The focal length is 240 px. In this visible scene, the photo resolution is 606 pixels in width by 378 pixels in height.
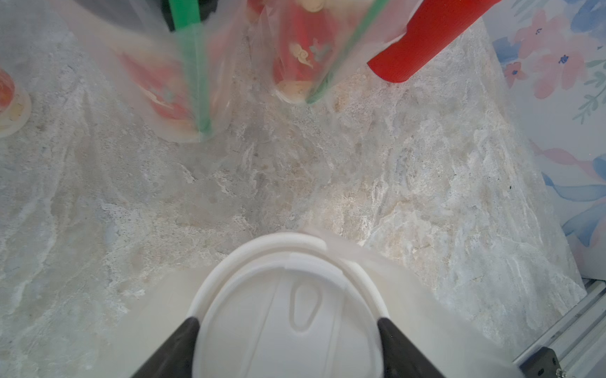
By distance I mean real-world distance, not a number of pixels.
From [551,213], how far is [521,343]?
0.23m

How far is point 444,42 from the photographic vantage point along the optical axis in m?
0.31

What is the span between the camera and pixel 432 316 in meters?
0.33

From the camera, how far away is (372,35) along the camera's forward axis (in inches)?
6.47

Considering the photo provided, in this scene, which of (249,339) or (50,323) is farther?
(50,323)

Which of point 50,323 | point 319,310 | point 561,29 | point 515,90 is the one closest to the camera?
point 319,310

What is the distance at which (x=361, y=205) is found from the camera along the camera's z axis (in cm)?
32.2

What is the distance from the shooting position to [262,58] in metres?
0.30

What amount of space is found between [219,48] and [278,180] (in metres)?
0.17

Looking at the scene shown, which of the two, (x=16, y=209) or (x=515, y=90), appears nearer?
(x=16, y=209)

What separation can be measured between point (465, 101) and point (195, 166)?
44.9 centimetres

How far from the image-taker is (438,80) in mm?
412

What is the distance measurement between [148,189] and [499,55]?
0.69 m

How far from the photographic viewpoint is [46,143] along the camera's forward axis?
0.21 meters

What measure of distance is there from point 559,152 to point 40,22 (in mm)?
805

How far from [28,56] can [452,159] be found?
1.777ft

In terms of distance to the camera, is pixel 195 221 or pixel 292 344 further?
pixel 195 221

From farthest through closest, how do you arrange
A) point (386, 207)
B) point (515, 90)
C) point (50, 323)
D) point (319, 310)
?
1. point (515, 90)
2. point (386, 207)
3. point (50, 323)
4. point (319, 310)

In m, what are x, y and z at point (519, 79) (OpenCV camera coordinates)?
(0.439, -0.210, 0.507)

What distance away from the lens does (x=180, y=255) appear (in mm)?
238

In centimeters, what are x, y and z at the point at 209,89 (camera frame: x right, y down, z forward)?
(-6.6, -6.5, 16.3)

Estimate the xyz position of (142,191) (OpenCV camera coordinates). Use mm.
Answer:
(-165, 2, 235)

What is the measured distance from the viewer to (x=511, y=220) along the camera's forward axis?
41.4 cm
